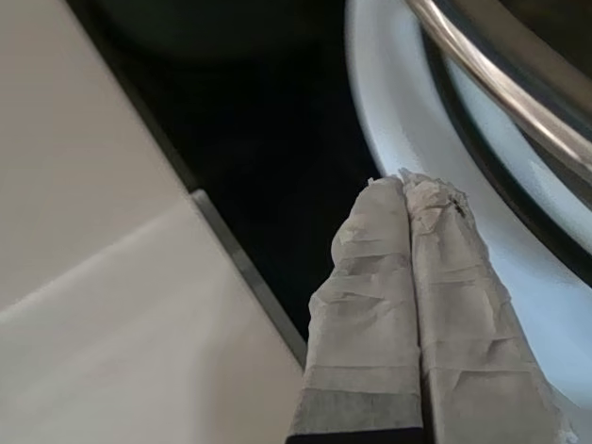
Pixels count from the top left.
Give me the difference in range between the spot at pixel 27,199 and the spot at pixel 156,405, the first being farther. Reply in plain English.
About 8.1 centimetres further away.
